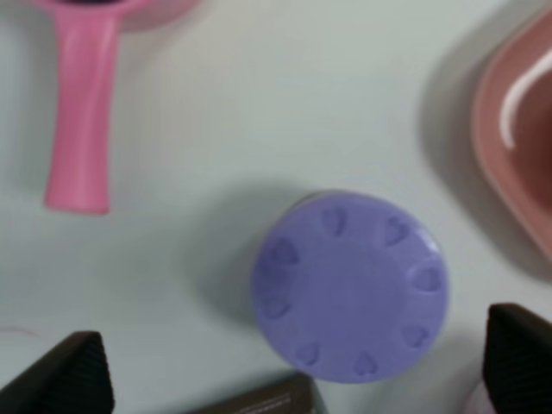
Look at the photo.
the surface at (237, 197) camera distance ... 252mm.
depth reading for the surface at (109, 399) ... 114mm.
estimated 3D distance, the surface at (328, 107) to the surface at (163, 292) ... 122mm.
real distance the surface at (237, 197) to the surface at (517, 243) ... 133mm.
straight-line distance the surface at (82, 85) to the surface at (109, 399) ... 123mm.
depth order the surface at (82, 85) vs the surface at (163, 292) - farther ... The surface at (163, 292).
